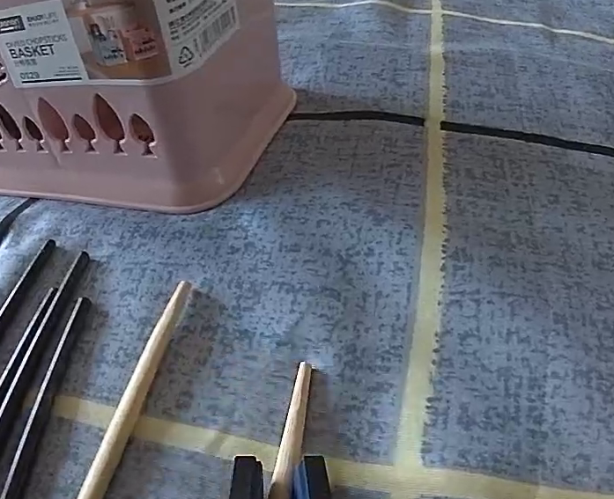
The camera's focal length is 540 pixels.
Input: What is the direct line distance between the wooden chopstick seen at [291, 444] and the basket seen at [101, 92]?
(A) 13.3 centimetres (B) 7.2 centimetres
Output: (A)
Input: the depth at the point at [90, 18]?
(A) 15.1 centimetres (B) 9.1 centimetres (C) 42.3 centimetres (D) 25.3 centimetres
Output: (A)
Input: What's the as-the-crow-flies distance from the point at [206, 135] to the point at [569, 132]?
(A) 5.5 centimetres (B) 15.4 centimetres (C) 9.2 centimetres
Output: (B)
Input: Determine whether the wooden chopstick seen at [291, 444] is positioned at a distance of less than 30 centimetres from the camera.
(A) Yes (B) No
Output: (A)
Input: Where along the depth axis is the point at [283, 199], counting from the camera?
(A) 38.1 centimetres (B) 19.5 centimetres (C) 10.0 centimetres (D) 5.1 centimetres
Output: (B)
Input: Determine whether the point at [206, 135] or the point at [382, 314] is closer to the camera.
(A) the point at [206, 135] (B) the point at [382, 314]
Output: (B)
